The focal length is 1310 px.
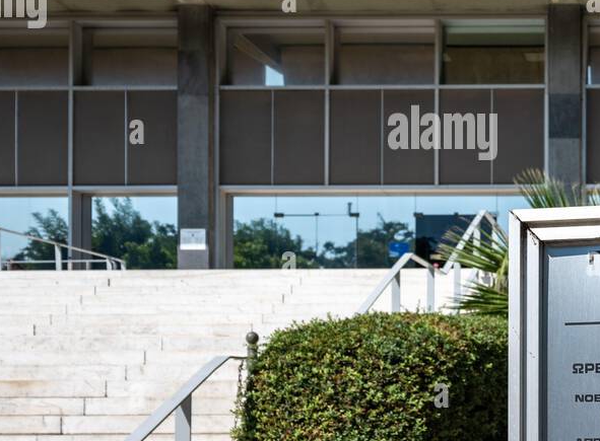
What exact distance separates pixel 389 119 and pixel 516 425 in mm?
18800

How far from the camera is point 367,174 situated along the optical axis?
23.4 meters

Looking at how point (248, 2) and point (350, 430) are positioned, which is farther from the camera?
point (248, 2)

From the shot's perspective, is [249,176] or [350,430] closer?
[350,430]

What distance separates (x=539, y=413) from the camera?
4808 millimetres

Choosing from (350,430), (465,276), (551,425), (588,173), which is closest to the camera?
(551,425)

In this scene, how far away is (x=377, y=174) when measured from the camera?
23350mm

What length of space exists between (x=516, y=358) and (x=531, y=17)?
1895cm

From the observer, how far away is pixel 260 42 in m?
24.1

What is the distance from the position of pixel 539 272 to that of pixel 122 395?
6481 millimetres

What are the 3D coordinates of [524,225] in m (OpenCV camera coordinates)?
(0.85, 0.02, 4.94)

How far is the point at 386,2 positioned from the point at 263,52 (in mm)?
2536

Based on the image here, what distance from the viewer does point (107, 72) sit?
965 inches

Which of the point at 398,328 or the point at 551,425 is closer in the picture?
the point at 551,425

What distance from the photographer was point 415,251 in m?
23.4

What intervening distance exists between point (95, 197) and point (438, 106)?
644 centimetres

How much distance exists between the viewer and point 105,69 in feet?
80.5

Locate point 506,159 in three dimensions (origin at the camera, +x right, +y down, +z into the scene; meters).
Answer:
(3.64, -1.07, 22.97)

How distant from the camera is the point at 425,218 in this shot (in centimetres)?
2326

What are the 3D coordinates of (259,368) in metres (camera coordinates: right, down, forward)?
(-0.23, 0.87, 7.77)

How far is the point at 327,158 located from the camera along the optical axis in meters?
23.5

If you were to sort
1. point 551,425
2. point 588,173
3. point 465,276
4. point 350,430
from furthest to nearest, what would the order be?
point 588,173 → point 465,276 → point 350,430 → point 551,425

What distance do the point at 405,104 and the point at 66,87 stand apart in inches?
244
